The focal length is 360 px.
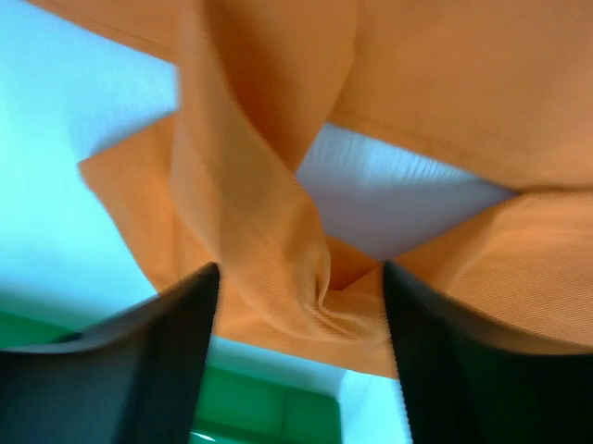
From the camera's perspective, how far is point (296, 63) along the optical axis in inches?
6.56

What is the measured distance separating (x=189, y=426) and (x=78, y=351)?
2.28 inches

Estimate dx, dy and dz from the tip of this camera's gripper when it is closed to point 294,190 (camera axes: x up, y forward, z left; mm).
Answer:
(33, 7, 2)

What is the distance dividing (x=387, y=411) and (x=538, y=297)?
0.165 m

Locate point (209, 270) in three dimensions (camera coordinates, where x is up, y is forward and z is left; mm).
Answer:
(-17, 131, 33)

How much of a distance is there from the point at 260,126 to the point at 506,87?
0.387 feet

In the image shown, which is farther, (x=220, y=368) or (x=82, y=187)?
(x=220, y=368)

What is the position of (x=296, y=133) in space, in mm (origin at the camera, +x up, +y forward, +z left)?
(45, 183, 2)

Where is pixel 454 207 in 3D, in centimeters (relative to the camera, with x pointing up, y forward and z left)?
(0.9, 20.6, -8.7)

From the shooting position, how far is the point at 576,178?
0.188 metres

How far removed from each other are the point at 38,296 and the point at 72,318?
0.099 feet

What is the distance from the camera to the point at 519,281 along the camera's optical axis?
21.9 centimetres

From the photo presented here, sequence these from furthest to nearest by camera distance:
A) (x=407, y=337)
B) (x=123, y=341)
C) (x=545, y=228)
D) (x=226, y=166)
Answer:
(x=545, y=228)
(x=226, y=166)
(x=407, y=337)
(x=123, y=341)

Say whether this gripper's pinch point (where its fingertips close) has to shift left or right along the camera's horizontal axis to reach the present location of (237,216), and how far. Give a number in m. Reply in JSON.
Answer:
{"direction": "left", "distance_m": 0.027}

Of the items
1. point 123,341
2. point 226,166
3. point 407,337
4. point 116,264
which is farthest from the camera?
point 116,264

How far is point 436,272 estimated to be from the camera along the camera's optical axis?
213mm

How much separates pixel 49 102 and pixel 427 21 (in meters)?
0.200

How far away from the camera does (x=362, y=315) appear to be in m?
0.183

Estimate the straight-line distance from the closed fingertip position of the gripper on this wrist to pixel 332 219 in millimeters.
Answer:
74

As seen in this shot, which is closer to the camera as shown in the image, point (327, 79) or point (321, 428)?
point (327, 79)

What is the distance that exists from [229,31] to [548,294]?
232 millimetres

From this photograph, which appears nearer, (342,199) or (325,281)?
(325,281)

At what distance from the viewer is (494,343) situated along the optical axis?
0.221 feet

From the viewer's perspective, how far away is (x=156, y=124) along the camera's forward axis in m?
0.196

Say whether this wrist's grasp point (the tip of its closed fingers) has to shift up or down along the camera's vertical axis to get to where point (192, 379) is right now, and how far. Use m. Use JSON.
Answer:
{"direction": "down", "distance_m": 0.028}

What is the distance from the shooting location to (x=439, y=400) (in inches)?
3.26

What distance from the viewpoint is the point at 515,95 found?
0.562 ft
